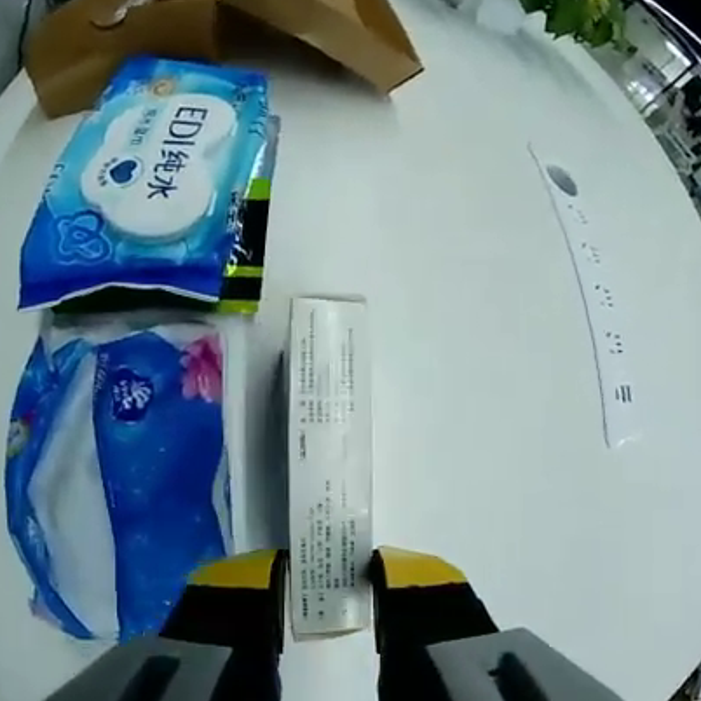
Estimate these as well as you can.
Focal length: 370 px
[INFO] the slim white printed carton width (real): 2.7 cm.
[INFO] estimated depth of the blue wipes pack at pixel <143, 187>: 14.0 cm.
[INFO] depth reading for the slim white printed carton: 11.7 cm.
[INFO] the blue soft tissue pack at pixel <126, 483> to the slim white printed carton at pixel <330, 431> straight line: 6.9 cm.
